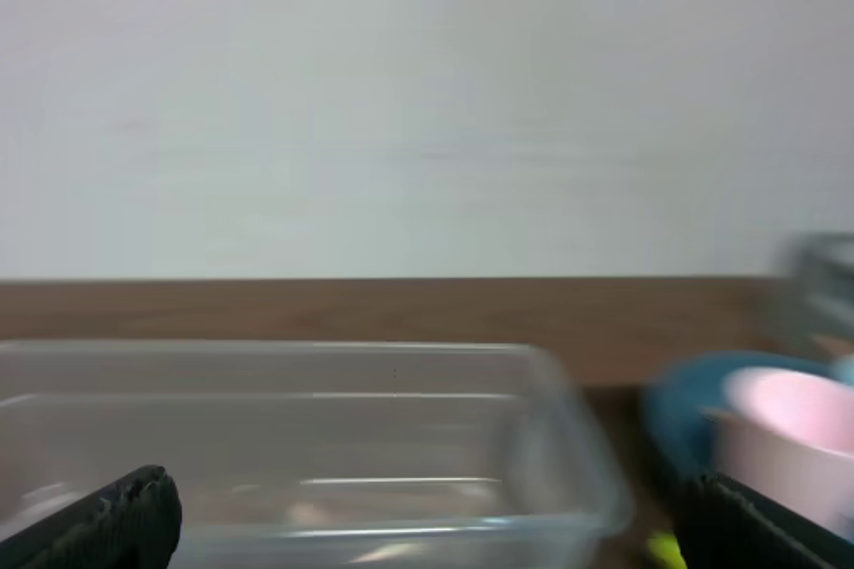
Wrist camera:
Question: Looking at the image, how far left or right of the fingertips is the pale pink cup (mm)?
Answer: right: 185

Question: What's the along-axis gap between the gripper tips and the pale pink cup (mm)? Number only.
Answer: 138

